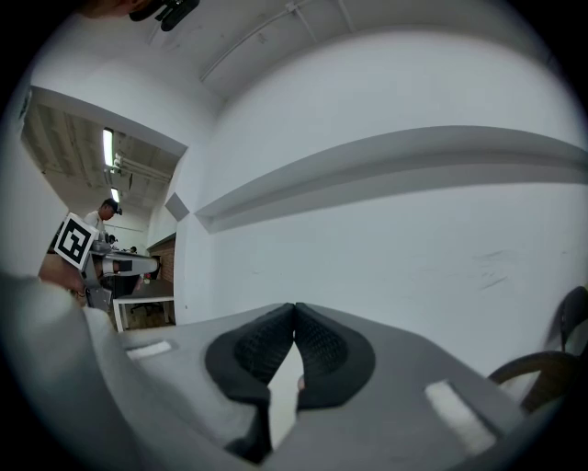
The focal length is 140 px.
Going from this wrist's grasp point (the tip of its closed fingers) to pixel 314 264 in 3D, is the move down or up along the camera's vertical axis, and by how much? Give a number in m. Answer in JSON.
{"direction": "down", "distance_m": 0.071}

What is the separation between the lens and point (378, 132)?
35.5cm

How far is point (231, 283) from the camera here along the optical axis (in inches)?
33.30

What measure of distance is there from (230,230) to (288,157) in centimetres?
66.4

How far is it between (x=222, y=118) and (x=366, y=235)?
182.8cm

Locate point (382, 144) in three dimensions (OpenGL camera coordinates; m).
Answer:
(0.317, 0.327, -0.397)

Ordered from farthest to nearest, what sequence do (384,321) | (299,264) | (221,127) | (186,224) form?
(221,127) → (186,224) → (299,264) → (384,321)

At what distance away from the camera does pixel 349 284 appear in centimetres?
49.4

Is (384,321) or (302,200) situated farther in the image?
(302,200)

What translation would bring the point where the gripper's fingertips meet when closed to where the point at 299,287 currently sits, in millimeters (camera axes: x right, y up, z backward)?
(31, -180, -490)

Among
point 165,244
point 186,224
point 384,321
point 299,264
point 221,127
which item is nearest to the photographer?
point 384,321

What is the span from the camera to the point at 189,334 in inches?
1.81

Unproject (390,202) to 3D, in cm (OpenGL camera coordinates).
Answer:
(36.9, 12.5, -46.1)

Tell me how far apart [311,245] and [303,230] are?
0.08 meters

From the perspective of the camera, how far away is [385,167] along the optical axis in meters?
0.48

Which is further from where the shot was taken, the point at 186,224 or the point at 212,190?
the point at 186,224

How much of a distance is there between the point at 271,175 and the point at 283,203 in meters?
0.17

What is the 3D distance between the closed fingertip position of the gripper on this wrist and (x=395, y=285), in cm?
49.0

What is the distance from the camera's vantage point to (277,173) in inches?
23.10

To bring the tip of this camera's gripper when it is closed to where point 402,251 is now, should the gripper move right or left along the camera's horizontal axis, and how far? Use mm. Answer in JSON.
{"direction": "right", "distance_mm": 391}

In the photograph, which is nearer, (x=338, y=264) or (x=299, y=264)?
(x=338, y=264)

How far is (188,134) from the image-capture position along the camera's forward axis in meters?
1.00

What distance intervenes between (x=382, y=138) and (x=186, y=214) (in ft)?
4.65

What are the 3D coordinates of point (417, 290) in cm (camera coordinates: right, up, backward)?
(42.6, -19.0, -36.7)

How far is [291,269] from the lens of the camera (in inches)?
24.98

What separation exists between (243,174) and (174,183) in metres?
0.88

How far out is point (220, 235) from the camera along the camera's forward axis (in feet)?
3.27
